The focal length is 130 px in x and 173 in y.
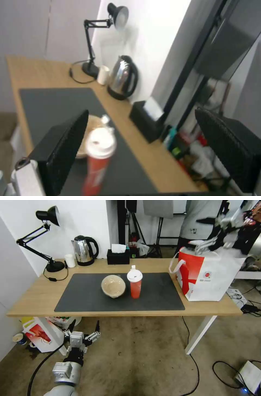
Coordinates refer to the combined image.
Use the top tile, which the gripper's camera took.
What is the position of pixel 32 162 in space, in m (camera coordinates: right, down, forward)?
(-0.049, 0.024, 0.065)

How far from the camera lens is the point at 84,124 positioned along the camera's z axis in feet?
0.37

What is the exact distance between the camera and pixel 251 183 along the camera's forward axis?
0.242 feet

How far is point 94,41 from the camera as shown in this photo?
4.603 feet

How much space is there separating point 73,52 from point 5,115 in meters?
0.92

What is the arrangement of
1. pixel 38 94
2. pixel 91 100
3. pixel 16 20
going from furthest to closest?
1. pixel 16 20
2. pixel 91 100
3. pixel 38 94

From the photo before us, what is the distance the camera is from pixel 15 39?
1157 mm

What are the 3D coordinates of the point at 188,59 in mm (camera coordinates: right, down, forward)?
(361, -178, 834)

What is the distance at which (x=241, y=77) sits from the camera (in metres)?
2.39

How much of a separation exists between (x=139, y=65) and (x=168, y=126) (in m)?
0.55

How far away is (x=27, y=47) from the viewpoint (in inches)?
48.32

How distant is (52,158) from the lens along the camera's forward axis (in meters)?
0.07

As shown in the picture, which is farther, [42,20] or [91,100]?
[42,20]

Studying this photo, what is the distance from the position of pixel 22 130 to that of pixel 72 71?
50.8cm

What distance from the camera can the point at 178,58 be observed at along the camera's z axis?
2.943ft

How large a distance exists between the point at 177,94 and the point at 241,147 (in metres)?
0.86

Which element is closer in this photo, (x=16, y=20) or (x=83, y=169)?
(x=83, y=169)
